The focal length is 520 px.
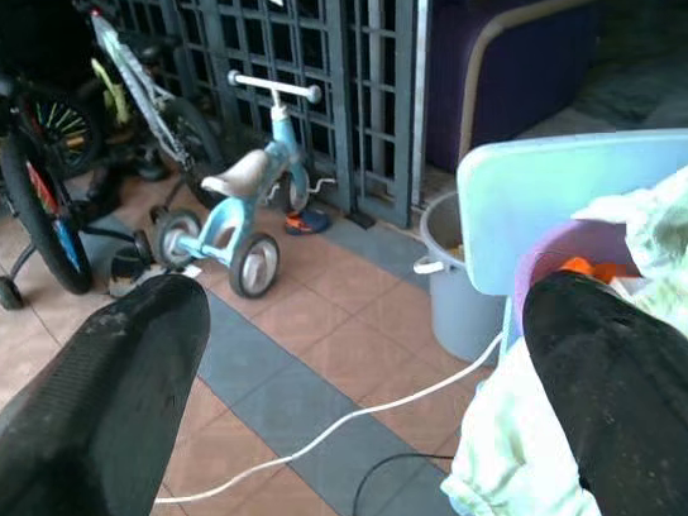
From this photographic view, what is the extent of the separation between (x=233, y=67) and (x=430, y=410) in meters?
1.314

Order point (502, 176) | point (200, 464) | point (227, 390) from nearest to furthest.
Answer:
1. point (502, 176)
2. point (200, 464)
3. point (227, 390)

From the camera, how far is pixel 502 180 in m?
0.567

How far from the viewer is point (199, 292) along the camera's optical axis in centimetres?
9.7

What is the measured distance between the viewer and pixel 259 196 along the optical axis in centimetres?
142.8

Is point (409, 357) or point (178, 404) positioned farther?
point (409, 357)

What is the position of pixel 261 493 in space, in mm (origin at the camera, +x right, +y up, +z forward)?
(-156, -443, 943)

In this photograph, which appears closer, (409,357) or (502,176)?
(502,176)

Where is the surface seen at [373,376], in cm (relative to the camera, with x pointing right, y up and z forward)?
(6.6, -26.4, 113.5)

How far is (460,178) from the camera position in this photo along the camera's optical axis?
1.892ft

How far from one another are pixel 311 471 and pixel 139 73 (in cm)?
133.5

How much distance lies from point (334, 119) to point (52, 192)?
79.5cm

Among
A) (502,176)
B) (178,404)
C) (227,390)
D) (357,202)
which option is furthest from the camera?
(357,202)

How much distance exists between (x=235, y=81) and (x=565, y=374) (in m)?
1.538

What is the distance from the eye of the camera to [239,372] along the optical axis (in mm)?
1164

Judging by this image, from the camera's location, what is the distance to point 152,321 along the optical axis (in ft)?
0.243

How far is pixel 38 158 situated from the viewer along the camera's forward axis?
1361 millimetres

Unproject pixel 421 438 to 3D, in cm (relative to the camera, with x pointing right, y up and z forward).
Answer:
(15.5, -36.0, 101.0)

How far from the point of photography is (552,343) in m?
0.091

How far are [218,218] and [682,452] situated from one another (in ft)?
4.615

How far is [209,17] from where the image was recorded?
5.553ft

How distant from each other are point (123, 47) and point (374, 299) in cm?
113.2

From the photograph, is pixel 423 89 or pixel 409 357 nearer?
pixel 409 357
